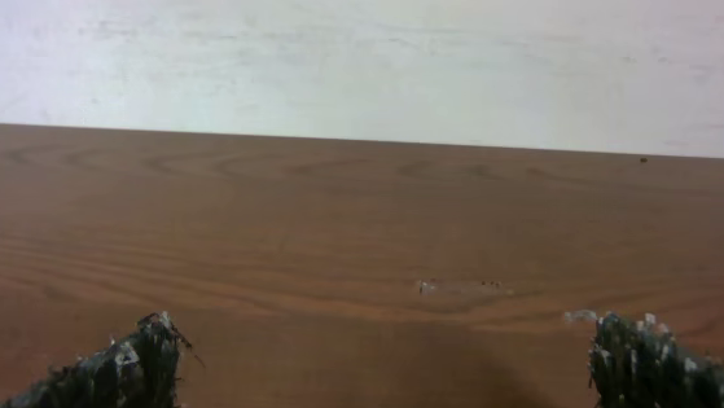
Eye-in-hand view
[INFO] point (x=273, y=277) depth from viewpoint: 362mm
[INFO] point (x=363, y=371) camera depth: 283mm
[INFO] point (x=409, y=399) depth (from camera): 264mm
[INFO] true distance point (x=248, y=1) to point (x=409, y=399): 501mm
